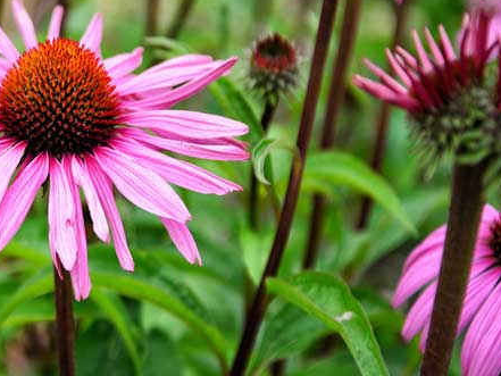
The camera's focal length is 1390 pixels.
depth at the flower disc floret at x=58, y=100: 36.0 cm.
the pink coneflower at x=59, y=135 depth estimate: 35.7 cm.
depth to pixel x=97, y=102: 36.3 cm.
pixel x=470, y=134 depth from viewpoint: 30.5 cm.
